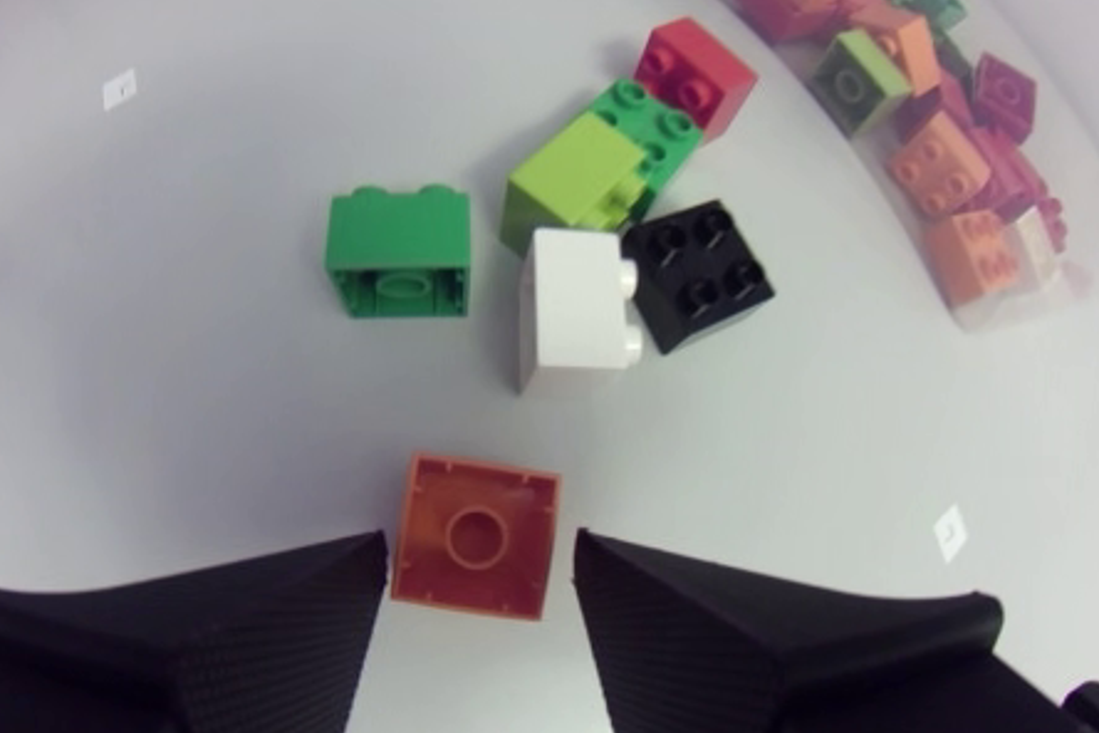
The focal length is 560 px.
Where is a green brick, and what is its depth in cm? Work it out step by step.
Pixel: (397, 256)
Opposite edges: (327, 251), (469, 251)
Apparent size = 469 − 327 = 142 px
Physical size ≈ 3.1 cm
Distance = focal length × physical size / apparent size = 560 × 3.1 / 142 = 12.2 cm
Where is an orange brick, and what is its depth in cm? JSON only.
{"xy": [941, 169], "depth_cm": 13.3}
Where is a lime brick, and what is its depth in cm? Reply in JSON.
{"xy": [860, 82], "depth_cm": 14.9}
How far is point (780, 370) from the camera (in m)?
0.149
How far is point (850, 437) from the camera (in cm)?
14.6
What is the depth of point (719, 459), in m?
0.143
